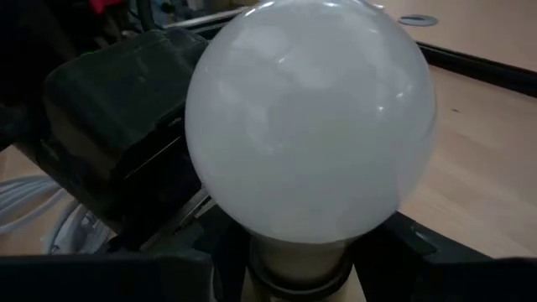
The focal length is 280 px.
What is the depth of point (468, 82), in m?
0.34
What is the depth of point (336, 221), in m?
0.06
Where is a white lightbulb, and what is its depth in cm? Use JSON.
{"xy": [310, 117], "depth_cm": 5.6}
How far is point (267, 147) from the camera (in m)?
0.06
